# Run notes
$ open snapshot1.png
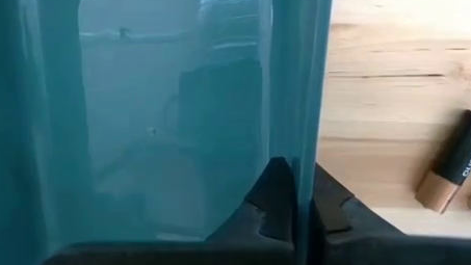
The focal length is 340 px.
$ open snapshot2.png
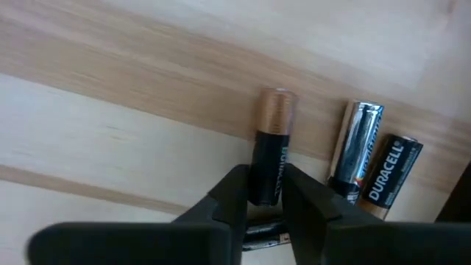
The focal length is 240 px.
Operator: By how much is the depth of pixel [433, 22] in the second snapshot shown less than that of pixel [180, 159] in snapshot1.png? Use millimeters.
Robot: 66 mm.
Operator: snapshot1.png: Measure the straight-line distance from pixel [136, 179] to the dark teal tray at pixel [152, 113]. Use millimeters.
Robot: 34 mm.
